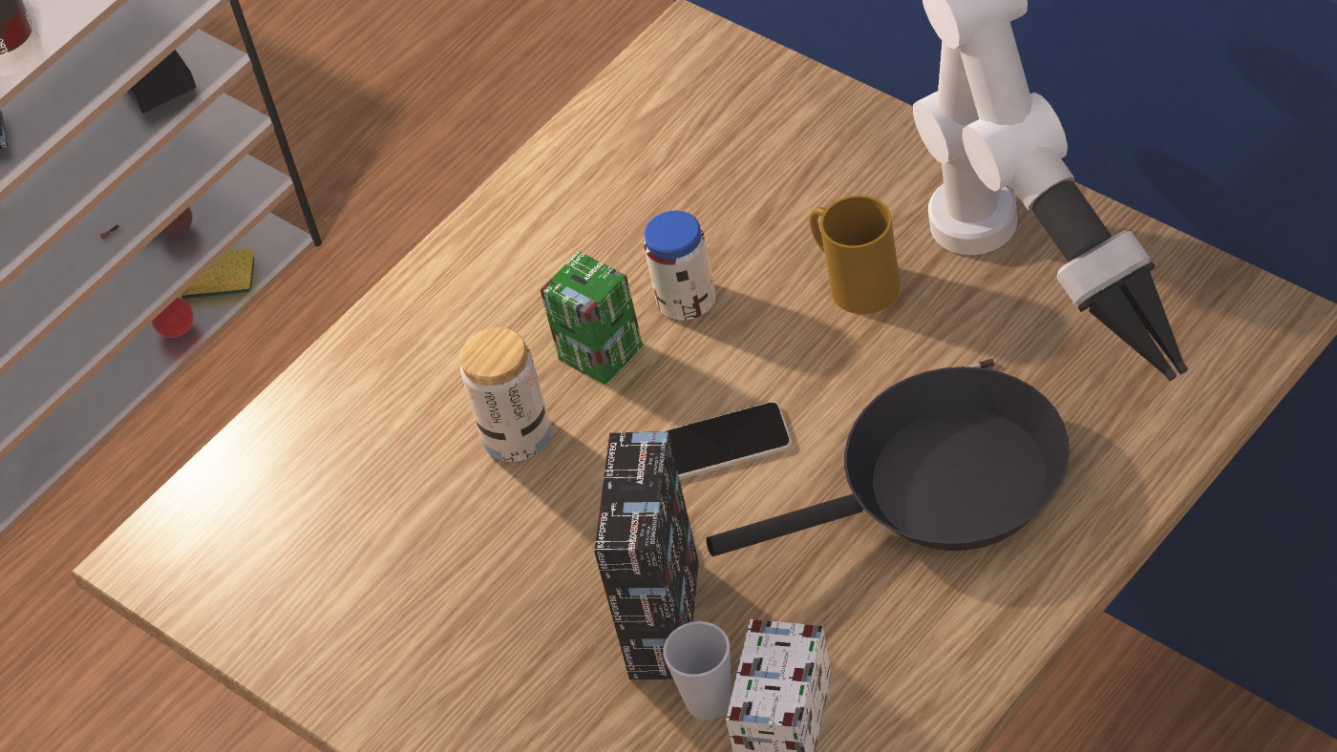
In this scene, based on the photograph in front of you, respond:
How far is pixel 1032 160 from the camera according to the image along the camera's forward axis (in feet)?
10.552

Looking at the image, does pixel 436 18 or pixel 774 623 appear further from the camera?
pixel 436 18

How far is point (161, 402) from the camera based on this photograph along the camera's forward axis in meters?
4.718

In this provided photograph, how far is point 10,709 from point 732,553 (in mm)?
1511

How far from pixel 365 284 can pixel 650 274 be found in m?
1.408

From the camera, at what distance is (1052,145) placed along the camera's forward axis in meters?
3.230

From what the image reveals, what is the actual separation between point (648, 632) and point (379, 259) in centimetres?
181.9

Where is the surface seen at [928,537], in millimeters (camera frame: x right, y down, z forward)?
(276, 172, 3263)

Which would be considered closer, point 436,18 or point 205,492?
point 205,492

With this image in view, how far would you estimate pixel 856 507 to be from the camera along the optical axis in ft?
10.689

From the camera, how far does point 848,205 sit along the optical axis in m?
3.455

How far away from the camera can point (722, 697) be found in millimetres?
3134

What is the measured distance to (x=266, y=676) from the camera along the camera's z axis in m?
3.279

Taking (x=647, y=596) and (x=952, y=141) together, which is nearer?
(x=647, y=596)

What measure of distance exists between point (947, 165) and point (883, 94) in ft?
0.932

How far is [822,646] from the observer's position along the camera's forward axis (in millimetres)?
3116

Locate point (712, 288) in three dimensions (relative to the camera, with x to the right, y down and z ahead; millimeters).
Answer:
(51, -100, 3506)

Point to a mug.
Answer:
[859,253]

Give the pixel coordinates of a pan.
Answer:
[941,463]
